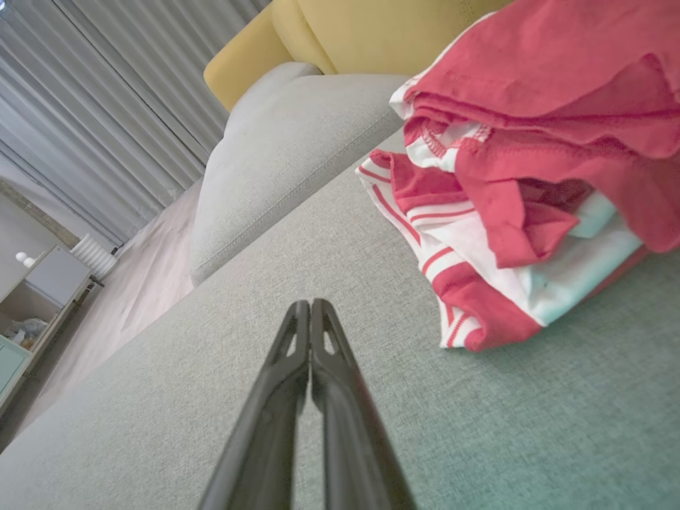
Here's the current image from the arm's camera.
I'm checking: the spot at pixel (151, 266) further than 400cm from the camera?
No.

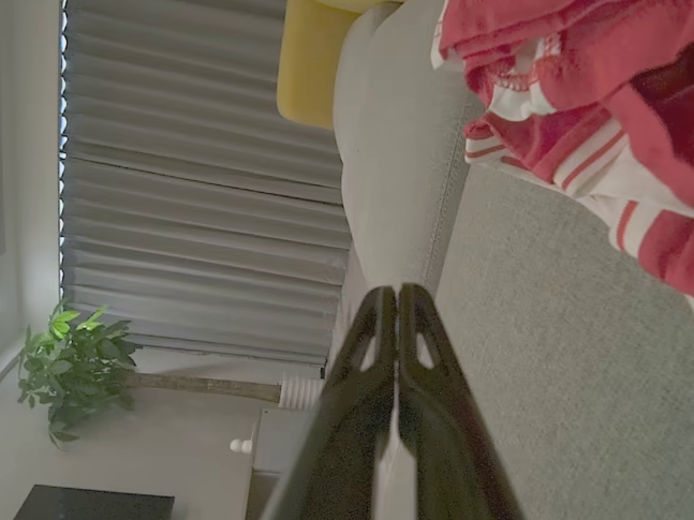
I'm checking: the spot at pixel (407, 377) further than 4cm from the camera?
Yes.

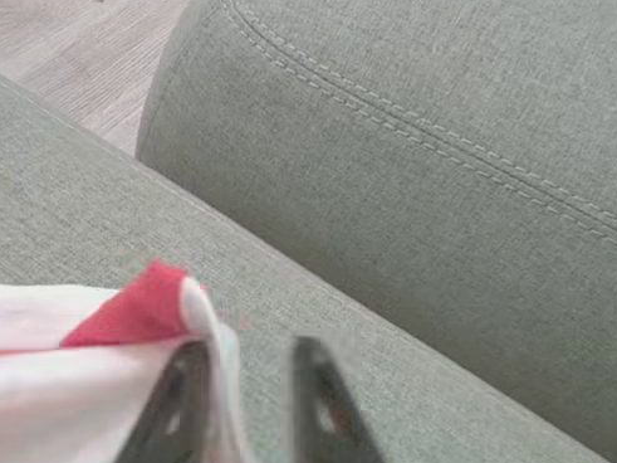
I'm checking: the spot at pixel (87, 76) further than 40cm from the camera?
Yes.

